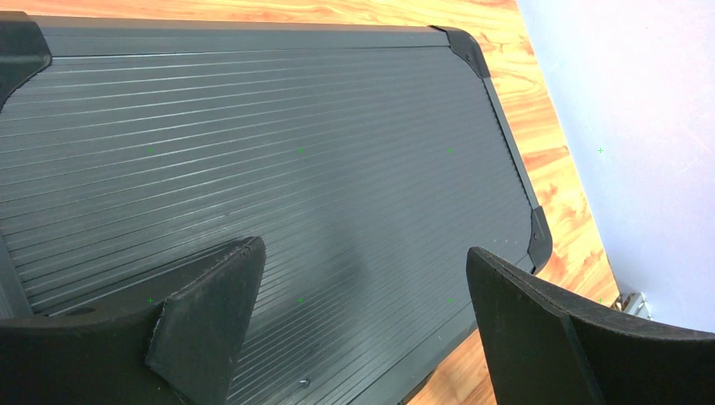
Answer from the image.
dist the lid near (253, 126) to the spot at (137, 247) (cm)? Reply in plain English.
Straight line: 6.8 centimetres.
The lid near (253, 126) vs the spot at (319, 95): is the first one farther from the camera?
no
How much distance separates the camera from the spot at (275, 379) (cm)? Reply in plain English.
14.5 centimetres.
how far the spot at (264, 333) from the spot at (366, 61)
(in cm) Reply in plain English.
Straight line: 15.7 centimetres.
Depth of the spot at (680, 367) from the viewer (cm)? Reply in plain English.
Depth: 4.9 centimetres.
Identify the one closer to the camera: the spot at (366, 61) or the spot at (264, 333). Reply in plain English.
Looks like the spot at (264, 333).
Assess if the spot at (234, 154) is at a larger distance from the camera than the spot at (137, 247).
yes
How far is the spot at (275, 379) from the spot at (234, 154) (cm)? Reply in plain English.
Straight line: 9.4 centimetres.
